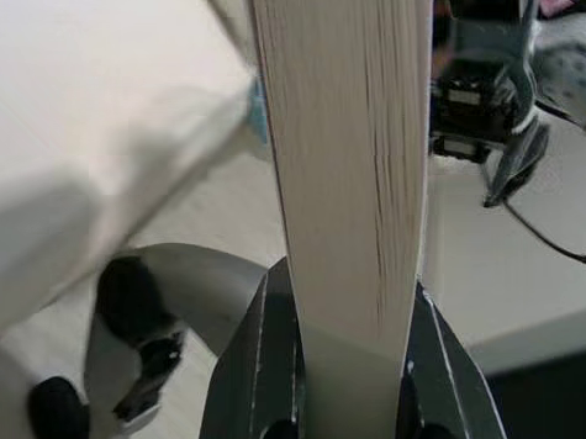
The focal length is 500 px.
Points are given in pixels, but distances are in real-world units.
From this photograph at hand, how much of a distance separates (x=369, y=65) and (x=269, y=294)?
1.54 inches

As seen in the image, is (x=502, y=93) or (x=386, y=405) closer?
(x=386, y=405)

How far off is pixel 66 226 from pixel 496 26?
0.281 meters

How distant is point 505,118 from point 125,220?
0.274 m

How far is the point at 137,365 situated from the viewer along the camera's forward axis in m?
0.489

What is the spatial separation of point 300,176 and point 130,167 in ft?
1.090

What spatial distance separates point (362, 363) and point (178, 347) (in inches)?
18.14

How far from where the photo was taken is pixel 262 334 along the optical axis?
0.236 feet

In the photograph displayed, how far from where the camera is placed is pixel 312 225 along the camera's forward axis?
0.062 m

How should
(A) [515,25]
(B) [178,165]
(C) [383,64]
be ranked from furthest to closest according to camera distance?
(B) [178,165]
(A) [515,25]
(C) [383,64]

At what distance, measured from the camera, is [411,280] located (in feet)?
0.205

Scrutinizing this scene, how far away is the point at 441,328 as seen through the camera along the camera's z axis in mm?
75

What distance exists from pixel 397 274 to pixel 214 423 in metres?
0.030

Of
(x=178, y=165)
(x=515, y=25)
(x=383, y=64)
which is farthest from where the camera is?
(x=178, y=165)

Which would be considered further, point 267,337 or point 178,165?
point 178,165

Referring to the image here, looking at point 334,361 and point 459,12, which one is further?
point 459,12

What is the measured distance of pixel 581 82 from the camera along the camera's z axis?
0.330 metres

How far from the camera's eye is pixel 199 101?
474 millimetres

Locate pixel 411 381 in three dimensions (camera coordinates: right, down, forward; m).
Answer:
(0.016, 0.022, 0.067)

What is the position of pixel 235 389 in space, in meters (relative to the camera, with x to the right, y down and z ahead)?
(-0.007, 0.022, 0.065)

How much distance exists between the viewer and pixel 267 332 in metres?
0.072

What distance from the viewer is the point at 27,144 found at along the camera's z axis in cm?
30.3

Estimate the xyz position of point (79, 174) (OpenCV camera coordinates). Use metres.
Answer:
(-0.138, -0.029, 0.324)
